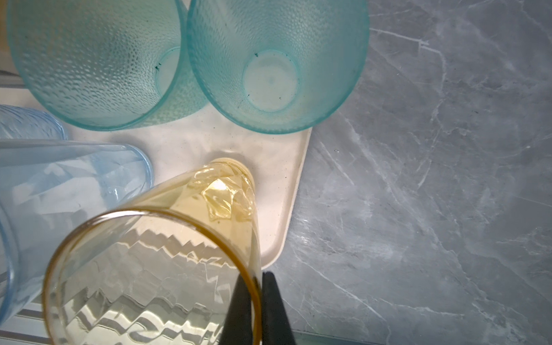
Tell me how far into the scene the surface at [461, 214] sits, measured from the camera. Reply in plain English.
About 24.6 cm from the camera.
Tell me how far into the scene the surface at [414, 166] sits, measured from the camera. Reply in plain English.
About 23.3 cm from the camera.
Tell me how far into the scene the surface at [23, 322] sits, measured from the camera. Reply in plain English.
About 24.6 cm from the camera.
